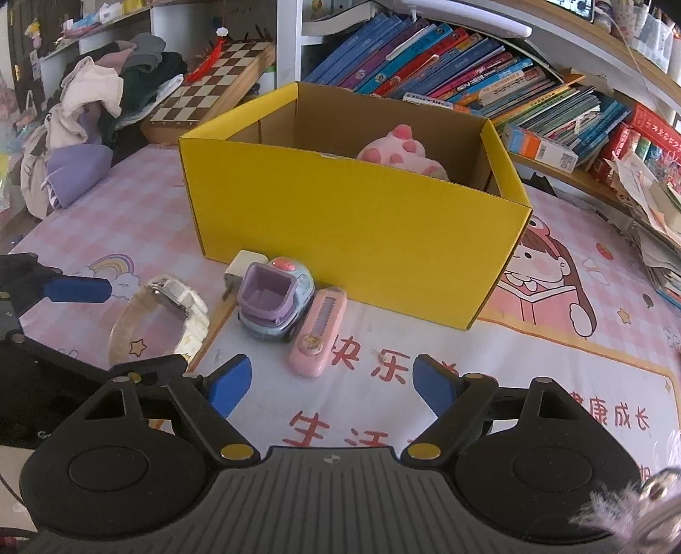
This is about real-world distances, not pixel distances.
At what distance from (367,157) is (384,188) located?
148 mm

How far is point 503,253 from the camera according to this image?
0.18 m

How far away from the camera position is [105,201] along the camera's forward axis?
348mm

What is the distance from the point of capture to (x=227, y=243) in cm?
25.3

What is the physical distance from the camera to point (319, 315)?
22.3 centimetres

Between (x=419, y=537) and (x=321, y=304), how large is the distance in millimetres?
198

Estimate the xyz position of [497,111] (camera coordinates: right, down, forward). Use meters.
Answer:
(0.313, -0.320, 0.466)

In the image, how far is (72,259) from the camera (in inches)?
10.58

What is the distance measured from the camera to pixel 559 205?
0.42 meters

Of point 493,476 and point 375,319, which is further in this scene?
point 375,319

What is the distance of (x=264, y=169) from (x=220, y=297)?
0.11 metres

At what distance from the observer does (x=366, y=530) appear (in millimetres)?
36

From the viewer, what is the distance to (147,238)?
0.29m

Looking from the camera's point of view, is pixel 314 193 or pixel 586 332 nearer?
pixel 314 193

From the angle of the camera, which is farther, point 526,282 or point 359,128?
point 359,128

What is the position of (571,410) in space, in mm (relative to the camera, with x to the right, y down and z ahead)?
(65, 34, 62)

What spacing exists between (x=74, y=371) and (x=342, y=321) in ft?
0.60

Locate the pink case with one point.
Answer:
(319, 341)
